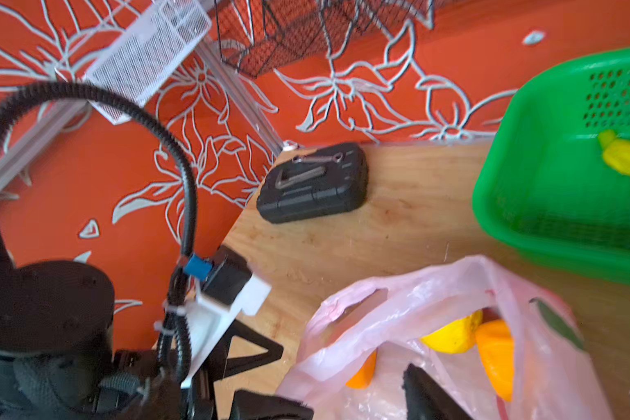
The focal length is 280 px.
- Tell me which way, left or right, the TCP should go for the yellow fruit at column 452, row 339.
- Right
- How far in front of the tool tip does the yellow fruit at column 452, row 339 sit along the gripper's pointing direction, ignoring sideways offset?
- Around 5.9in
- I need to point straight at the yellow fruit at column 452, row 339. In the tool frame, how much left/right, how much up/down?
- Right 6.9in / down 5.9in
